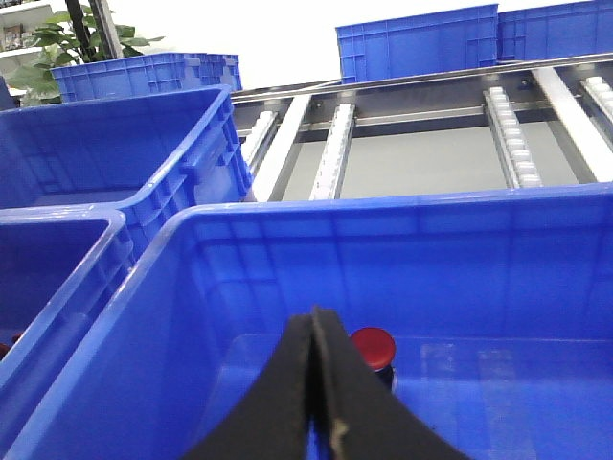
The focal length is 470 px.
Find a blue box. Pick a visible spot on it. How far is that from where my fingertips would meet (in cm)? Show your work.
Where the fingertips would meet: at (315, 348), depth: about 11.7 cm
Blue box: at (447, 40), depth: about 128.9 cm
Forward = object depth - fingertip depth = 128.9 - 11.7 = 117.2 cm
Right of the fingertips: about 38.8 cm
Down from the fingertips: about -51.6 cm
Straight-line distance = sqrt(forward^2 + right^2 + down^2) = sqrt(117.2^2 + 38.8^2 + (-51.6)^2) = 133.8 cm
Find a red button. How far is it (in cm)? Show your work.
Position in the image: (375, 344)
Edges: (364, 327), (388, 363)
Size in pixels = sqrt((388 - 364)^2 + (363 - 327)^2) = 43 px
Actual size: about 3.5 cm
Depth = focal length * actual size / size in pixels = 470 * 3.5 / 43 = 38.3 cm
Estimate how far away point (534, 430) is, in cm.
37.3
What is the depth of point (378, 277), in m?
0.425
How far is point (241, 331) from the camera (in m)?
0.499
